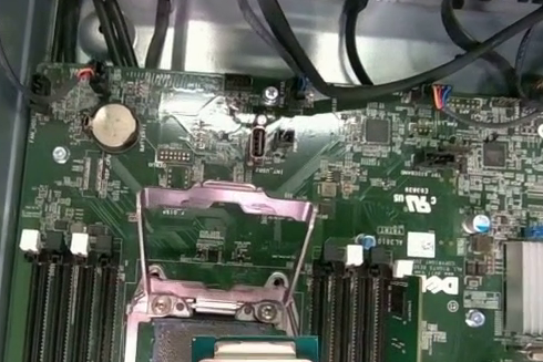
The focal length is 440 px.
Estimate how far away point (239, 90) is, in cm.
20.7
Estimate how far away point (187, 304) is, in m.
0.19
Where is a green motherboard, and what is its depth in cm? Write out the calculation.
Position in the image: (390, 181)
Edge pixels: (14, 264), (504, 264)
Size in pixels = 504 - 14 = 490 px
Real size: about 22.4 cm
Distance = focal length * real size / size in pixels = 440 * 22.4 / 490 = 20.1 cm
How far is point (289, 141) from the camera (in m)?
0.20
